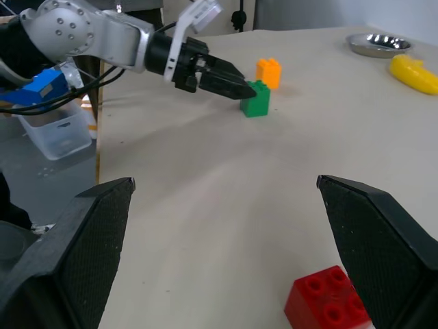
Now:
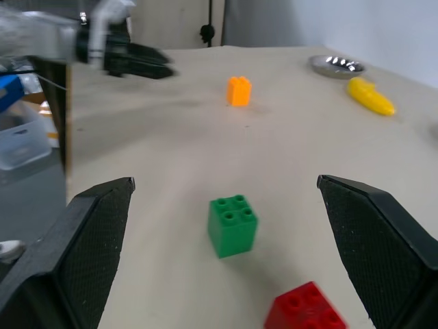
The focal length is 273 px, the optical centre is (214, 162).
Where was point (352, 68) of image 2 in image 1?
[396, 45]
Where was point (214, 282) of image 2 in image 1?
[234, 263]
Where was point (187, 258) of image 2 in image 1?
[208, 239]
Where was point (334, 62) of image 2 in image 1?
[376, 40]
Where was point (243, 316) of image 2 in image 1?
[262, 299]
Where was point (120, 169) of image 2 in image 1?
[145, 152]
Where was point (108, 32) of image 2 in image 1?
moved
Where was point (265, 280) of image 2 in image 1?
[288, 264]
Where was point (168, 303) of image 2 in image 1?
[186, 282]
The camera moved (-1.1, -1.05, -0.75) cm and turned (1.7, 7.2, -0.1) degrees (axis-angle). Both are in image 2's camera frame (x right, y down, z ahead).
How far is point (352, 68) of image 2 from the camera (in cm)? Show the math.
Match in image 1: (396, 45)
Lens distortion: small
Corrected for the turn = (396, 45) rotated by (-1.7, -7.2, 0.1) degrees = (349, 63)
Shift in y = 63 - 68 = -5 px, too small to triangulate
Depth by eye ≈ 70.3 cm
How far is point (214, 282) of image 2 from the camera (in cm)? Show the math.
Match in image 1: (234, 263)
Lens distortion: small
Corrected for the turn = (234, 263) rotated by (-1.7, -7.2, 0.1) degrees = (199, 272)
Shift in x = 199 - 214 = -15 px
Pixels from centre = 199 - 214 = -15 px
Depth = (focal length · move right - pixels from centre · move ahead) / shift = (273 · (-1.1) - (-15) · (-0.75)) / (-15) = (-300.3 - 11.25) / (-15) = -311.55 / (-15) = 20.8 cm
